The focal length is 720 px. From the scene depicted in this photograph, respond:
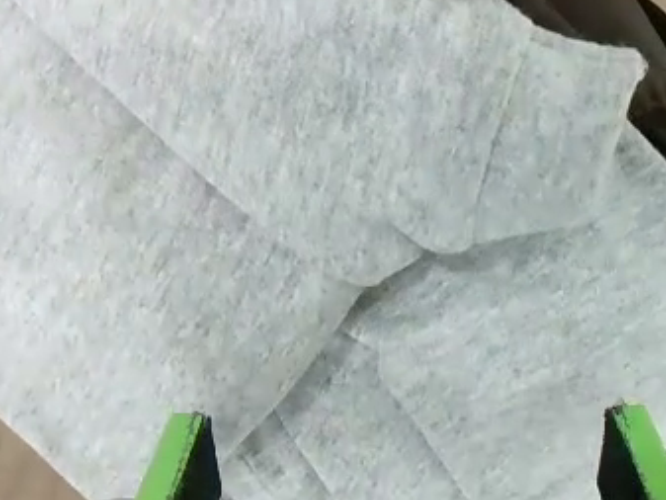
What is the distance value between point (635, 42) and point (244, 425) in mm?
160

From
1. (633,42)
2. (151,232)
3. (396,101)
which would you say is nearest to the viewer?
(396,101)

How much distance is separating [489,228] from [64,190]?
87 millimetres

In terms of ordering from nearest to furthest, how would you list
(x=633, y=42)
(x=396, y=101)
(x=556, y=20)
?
1. (x=396, y=101)
2. (x=556, y=20)
3. (x=633, y=42)

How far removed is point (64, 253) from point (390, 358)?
74 millimetres

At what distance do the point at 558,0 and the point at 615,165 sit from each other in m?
0.080

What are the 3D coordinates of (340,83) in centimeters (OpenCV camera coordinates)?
(0.1, -2.9, 12.4)

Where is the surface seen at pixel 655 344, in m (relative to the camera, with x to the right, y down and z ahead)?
(0.075, 0.023, 0.155)

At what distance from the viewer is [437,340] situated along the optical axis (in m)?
0.147

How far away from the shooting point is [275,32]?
123mm

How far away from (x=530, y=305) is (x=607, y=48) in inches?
2.31

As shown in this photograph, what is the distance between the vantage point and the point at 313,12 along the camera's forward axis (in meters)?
0.120

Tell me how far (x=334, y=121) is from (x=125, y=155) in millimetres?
44

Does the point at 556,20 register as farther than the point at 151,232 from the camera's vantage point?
Yes

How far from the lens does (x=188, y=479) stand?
0.396ft

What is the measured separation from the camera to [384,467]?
16.6cm

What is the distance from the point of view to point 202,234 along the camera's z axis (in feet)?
0.465

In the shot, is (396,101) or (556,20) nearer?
(396,101)

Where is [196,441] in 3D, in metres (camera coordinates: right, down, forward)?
(-0.026, 0.036, 0.130)

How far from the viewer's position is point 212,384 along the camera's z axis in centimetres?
15.4

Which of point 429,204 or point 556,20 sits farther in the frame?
point 556,20

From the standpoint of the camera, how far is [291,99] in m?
0.127

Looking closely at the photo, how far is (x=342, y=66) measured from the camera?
0.122 metres
